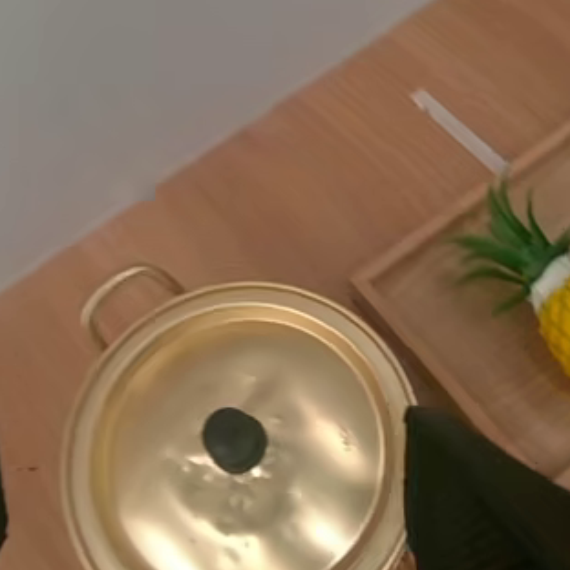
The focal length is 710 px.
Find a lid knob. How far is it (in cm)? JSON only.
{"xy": [232, 433], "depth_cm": 30.3}
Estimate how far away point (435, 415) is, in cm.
11.4
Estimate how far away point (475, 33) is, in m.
0.497
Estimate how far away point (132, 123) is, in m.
0.425
